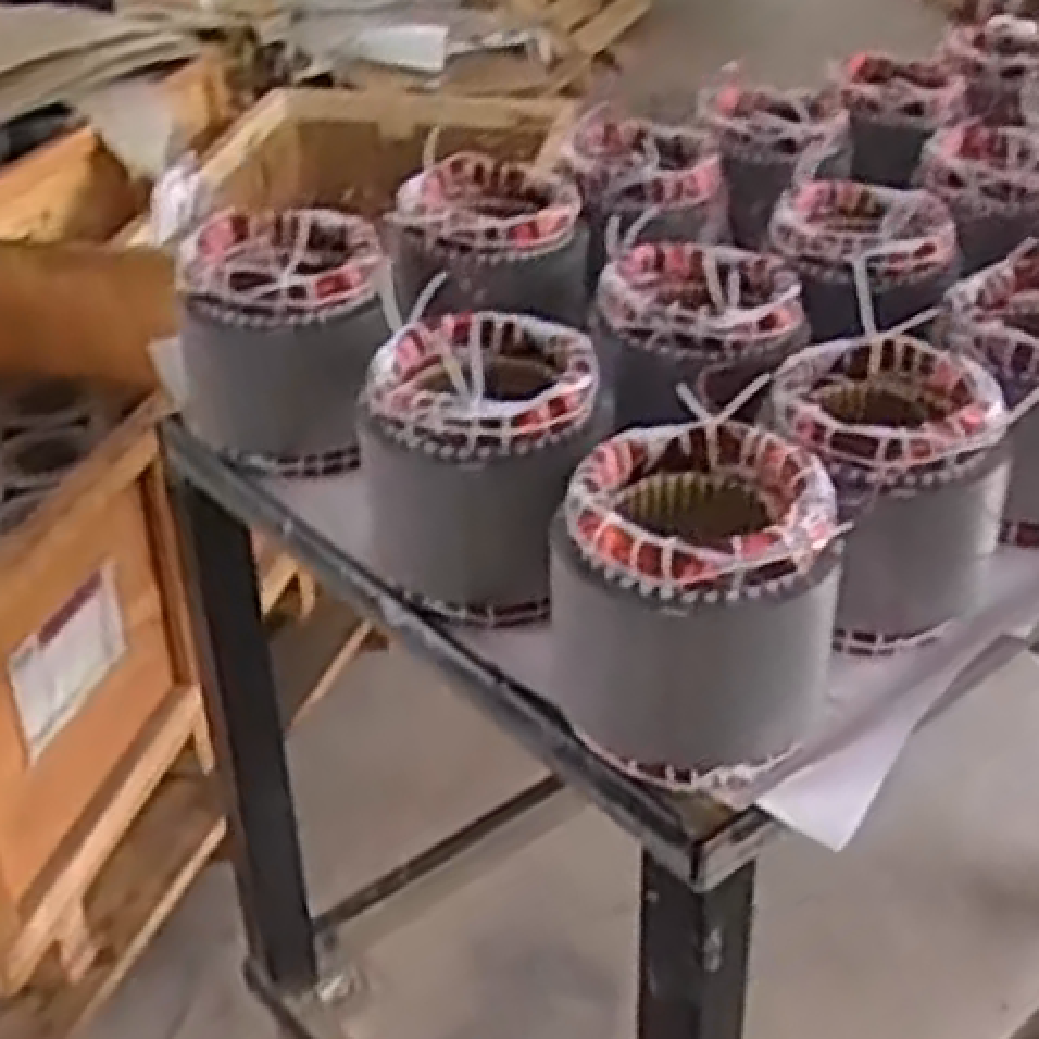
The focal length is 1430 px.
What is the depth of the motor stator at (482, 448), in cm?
90.6
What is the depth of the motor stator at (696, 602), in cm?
79.0
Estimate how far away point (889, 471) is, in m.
0.847
